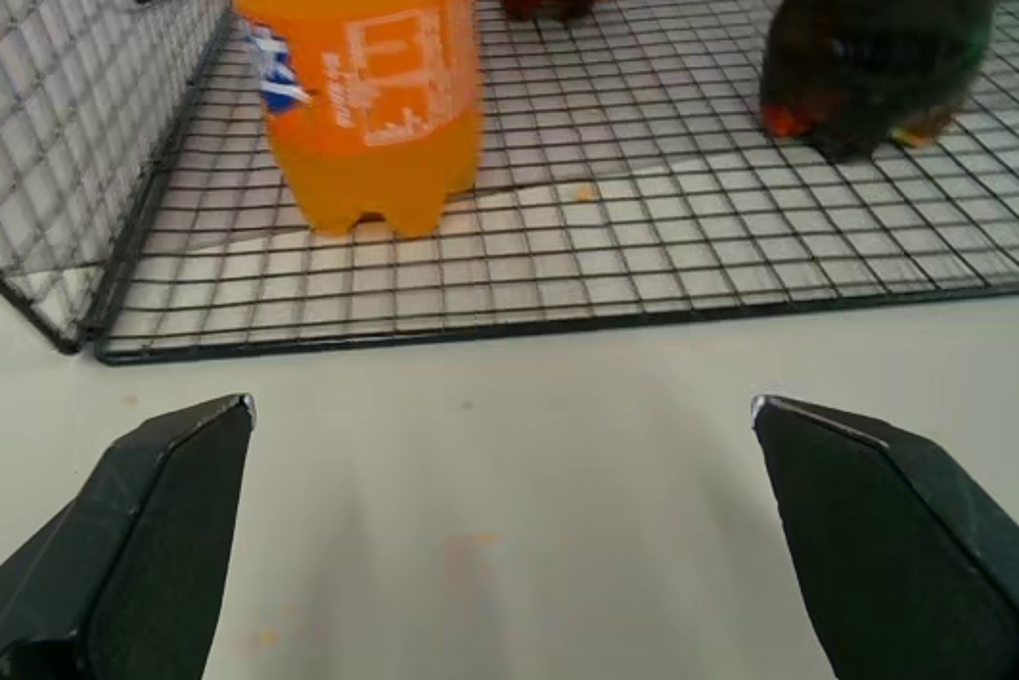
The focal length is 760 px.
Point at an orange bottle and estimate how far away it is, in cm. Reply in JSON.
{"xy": [359, 66], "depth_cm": 17.7}
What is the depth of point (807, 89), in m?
0.22
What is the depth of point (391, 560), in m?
0.15
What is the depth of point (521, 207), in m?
0.23
